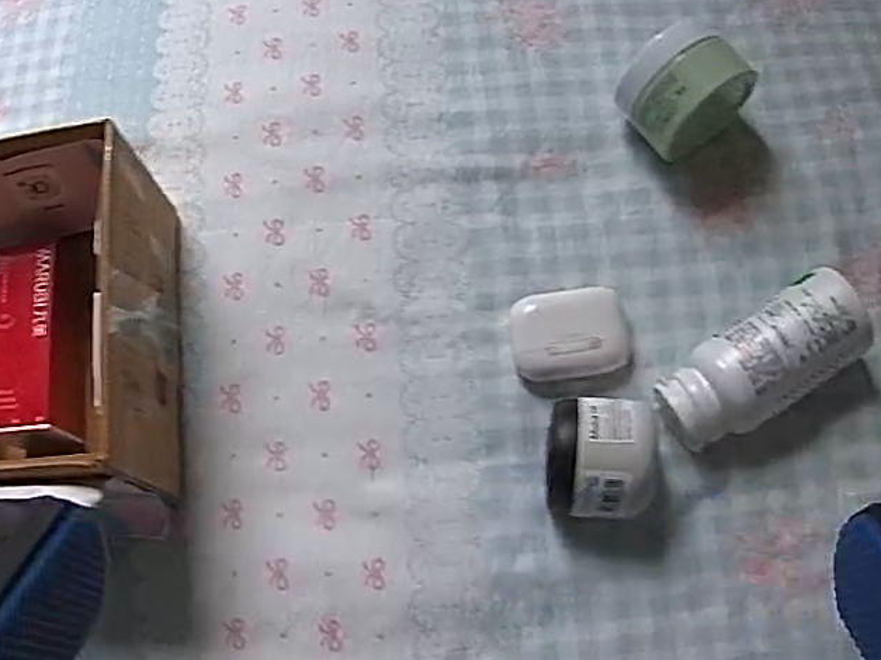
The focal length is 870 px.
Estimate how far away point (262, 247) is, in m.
0.458
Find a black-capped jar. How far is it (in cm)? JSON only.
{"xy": [603, 459], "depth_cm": 36.4}
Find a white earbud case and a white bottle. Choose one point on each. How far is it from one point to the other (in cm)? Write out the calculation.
White earbud case: at (572, 336), depth ≈ 42.1 cm
White bottle: at (769, 357), depth ≈ 38.3 cm
Difference in the image plane ≈ 8.9 cm
Depth difference = 42.1 − 38.3 = 3.8 cm
Total distance = √(difference in the image plane² + depth difference²) = √(8.9² + 3.8²) = 9.7 cm
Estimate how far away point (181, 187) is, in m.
0.473
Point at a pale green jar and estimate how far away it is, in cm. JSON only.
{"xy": [684, 90], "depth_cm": 42.1}
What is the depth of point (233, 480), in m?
0.411
